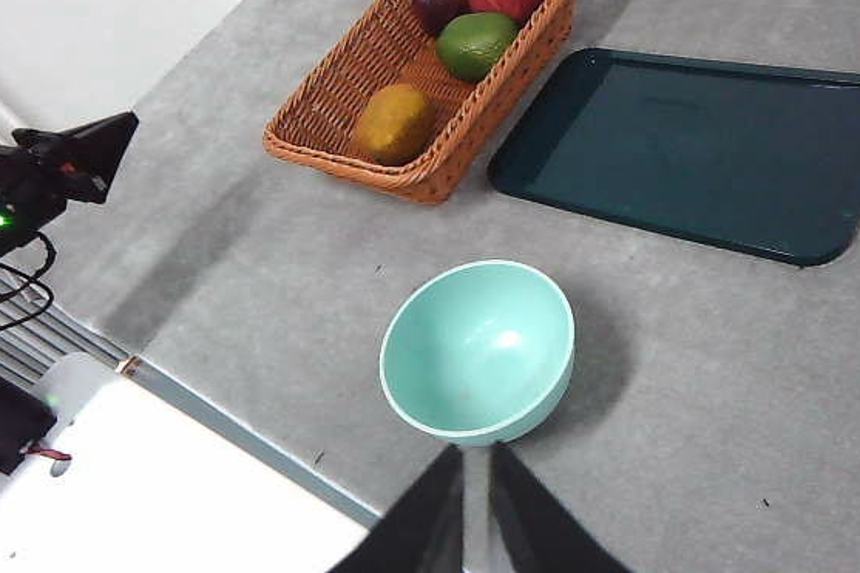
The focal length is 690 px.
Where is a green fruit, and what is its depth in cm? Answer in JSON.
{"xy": [476, 39], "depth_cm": 57.5}
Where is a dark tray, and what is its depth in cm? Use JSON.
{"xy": [749, 158], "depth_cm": 48.0}
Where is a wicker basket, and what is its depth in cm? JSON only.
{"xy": [386, 50], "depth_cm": 65.7}
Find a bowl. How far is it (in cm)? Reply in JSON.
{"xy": [476, 363], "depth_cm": 46.4}
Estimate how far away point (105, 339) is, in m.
0.612
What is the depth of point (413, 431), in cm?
45.4
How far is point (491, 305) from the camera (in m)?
0.467
